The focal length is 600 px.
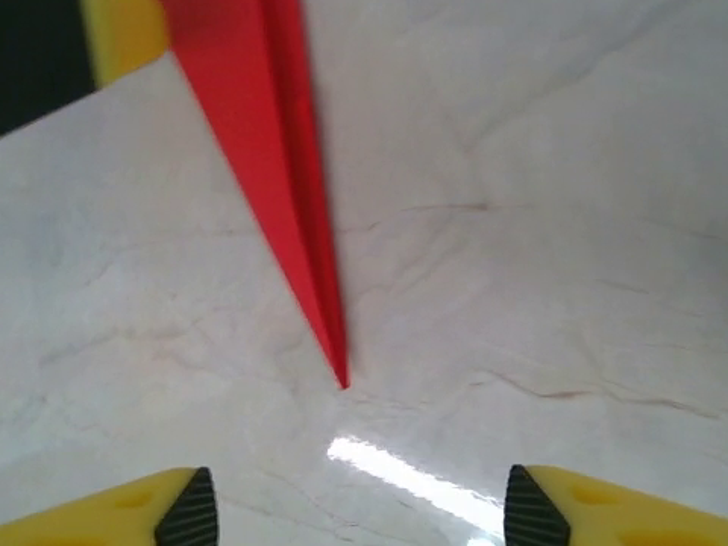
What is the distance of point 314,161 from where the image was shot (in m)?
0.192

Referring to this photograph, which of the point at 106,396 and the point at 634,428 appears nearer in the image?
the point at 634,428

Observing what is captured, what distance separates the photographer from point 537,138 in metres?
0.157

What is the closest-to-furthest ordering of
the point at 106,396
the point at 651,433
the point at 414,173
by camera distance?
the point at 651,433
the point at 414,173
the point at 106,396

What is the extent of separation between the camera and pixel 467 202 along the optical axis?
167mm

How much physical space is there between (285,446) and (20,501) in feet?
0.606

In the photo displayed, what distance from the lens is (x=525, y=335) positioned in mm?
160

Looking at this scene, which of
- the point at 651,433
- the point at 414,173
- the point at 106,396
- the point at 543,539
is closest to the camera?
the point at 543,539

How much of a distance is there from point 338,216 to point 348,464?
8.0cm

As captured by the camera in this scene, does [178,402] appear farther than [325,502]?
Yes

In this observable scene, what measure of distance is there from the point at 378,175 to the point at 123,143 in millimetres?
126

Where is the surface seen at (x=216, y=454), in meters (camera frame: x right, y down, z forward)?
(-0.056, 0.068, 0.223)

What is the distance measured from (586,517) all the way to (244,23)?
0.186 metres

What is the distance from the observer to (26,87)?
5.94 inches

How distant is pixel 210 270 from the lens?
22.2 cm

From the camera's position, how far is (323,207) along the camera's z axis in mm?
191

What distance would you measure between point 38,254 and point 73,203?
0.121 feet

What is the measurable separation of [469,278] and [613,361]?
0.141 feet

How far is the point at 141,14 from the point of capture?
0.579ft

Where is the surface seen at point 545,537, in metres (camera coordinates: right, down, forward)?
(0.023, 0.034, 0.076)

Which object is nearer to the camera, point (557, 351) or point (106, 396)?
point (557, 351)

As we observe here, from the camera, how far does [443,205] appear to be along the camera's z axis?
17.1 centimetres

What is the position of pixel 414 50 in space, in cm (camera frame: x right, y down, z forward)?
(1.5, -6.5, 17.4)
